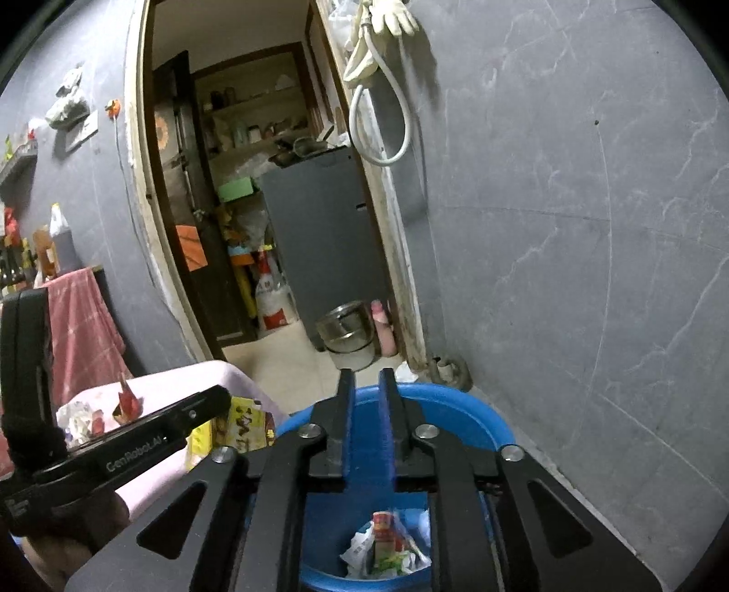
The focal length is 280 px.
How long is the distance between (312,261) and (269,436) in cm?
103.9

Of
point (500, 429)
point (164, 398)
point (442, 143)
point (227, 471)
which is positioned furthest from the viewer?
point (442, 143)

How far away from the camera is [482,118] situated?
0.431 metres

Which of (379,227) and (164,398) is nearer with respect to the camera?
(164,398)

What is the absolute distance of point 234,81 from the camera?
1494 mm

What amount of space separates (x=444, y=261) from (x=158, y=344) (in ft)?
3.158

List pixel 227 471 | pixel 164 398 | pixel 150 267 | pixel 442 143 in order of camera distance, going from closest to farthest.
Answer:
pixel 227 471 → pixel 164 398 → pixel 442 143 → pixel 150 267

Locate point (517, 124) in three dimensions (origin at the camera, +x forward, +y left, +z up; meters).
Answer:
(0.357, -0.271, 0.313)

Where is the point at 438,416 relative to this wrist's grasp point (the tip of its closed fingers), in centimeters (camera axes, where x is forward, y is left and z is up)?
(18.1, -9.1, -10.0)

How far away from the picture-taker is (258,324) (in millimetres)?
1728

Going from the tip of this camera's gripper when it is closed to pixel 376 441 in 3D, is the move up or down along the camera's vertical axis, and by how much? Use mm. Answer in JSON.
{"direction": "down", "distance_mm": 158}

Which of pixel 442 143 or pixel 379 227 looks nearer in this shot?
pixel 442 143

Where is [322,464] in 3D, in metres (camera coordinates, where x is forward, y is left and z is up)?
(0.066, 0.010, -0.043)

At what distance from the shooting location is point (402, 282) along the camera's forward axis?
0.909 m

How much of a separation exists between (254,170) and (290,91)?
0.701 metres

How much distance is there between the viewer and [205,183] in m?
1.365

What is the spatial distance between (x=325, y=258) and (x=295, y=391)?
57.3 centimetres

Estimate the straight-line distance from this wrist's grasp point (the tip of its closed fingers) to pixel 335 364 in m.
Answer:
1.048

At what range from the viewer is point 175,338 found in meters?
0.754

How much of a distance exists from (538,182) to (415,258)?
51.8 cm

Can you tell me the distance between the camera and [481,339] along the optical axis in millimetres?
740

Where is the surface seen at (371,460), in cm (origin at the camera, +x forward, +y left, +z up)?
(36.7, -1.5, -23.0)

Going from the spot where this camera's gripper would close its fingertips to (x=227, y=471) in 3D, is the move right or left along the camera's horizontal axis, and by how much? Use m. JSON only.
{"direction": "left", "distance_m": 0.035}

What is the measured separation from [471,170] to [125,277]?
1022mm

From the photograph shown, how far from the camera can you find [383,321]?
1.095 meters

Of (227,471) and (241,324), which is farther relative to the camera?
(241,324)

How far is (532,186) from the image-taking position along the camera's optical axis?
1.294 ft
